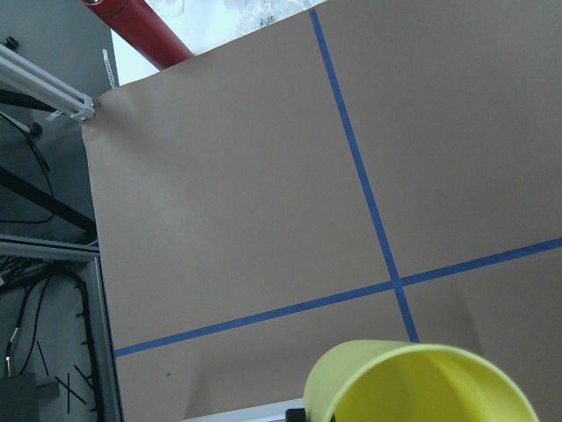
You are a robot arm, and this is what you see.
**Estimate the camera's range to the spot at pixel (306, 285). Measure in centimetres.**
51.4

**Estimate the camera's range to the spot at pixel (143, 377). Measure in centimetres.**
55.4

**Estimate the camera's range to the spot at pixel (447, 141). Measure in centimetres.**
49.5

